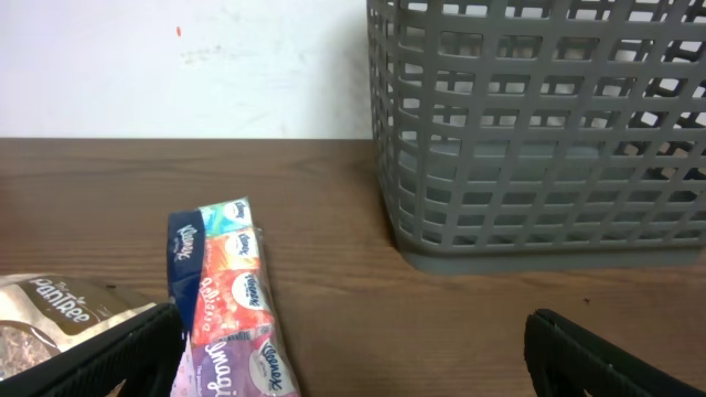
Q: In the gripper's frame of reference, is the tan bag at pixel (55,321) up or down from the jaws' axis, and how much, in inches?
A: 4 inches down.
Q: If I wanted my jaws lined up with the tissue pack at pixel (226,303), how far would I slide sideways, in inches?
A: 3 inches left.
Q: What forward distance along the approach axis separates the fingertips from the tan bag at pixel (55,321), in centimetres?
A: 11 centimetres.
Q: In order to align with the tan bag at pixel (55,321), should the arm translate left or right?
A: Left.
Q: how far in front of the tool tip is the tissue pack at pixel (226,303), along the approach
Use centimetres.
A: 11 centimetres.
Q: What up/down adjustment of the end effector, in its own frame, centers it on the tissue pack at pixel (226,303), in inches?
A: 4 inches down.
